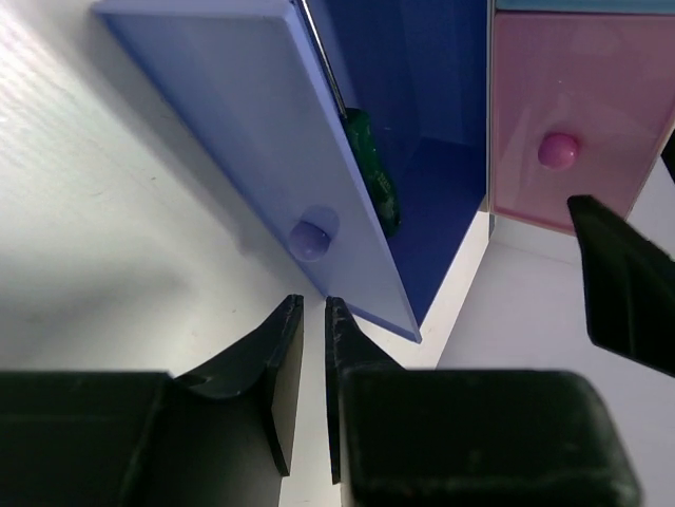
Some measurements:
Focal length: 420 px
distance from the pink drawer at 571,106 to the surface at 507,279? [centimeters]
Straight line: 70.5cm.
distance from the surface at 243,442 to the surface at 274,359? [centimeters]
Straight line: 3.1cm.
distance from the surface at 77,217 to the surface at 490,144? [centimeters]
Straight line: 21.2cm.
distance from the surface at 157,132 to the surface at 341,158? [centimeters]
Straight line: 7.5cm.
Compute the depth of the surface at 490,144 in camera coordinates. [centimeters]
24.0cm from the camera.
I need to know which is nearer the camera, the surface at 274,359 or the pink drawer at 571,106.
The surface at 274,359, I think.
